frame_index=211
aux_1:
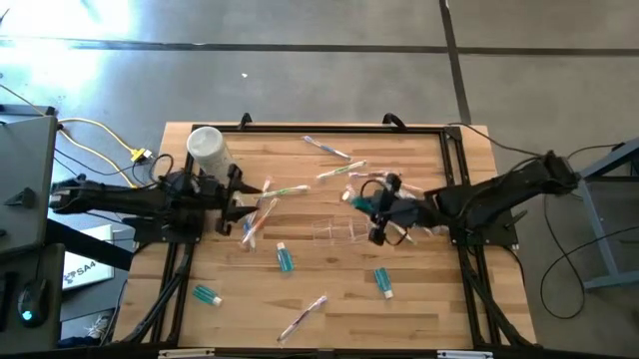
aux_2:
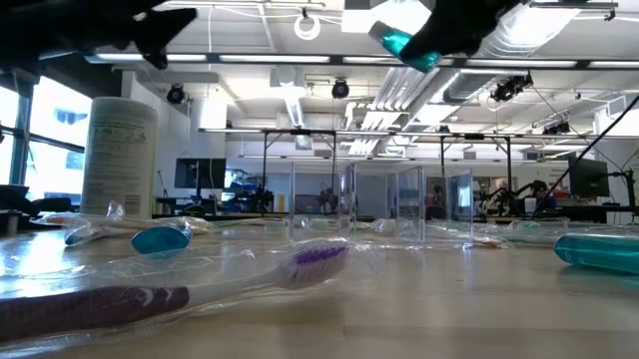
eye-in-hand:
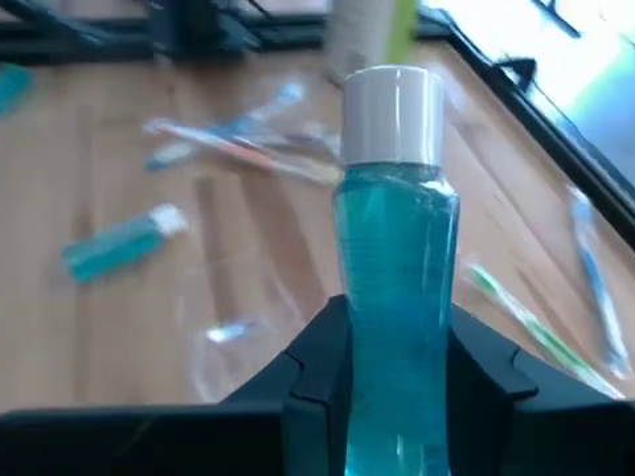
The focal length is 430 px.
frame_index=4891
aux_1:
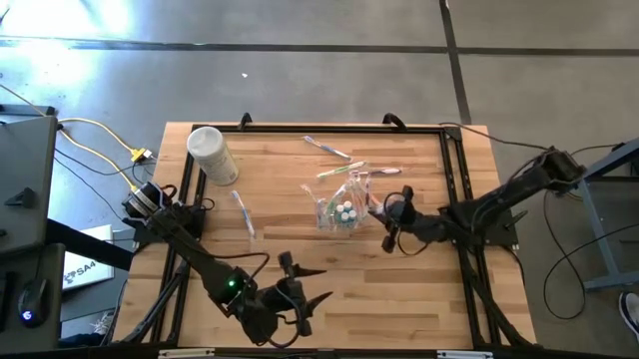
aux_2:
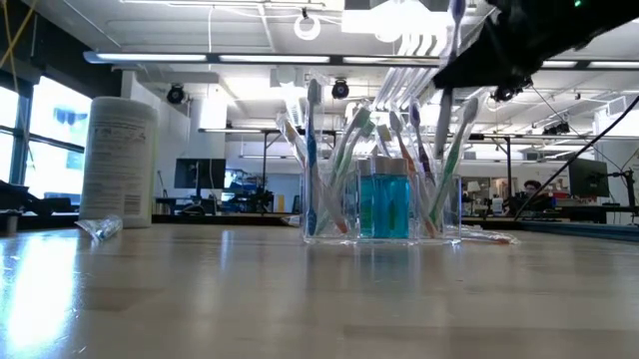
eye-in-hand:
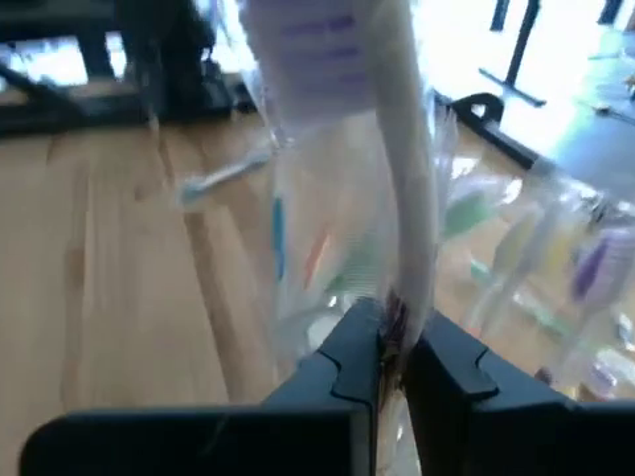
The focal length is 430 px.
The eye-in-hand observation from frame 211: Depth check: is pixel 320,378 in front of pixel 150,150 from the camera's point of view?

Yes.

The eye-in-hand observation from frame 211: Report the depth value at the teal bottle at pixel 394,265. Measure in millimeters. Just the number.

84

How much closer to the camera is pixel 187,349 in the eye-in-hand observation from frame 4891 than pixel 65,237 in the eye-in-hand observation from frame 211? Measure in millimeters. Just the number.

63

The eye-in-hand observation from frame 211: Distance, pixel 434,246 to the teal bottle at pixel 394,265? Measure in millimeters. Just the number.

9

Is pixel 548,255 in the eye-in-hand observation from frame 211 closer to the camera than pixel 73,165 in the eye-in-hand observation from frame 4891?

Yes.

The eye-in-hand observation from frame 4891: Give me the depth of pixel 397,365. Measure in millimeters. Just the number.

89

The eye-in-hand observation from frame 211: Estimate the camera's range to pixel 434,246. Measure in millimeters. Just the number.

84

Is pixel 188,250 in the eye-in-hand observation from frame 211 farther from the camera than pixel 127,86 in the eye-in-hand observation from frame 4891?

No.

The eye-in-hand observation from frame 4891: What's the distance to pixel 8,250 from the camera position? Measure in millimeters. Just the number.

392

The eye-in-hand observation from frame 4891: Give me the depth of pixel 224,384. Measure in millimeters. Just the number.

292

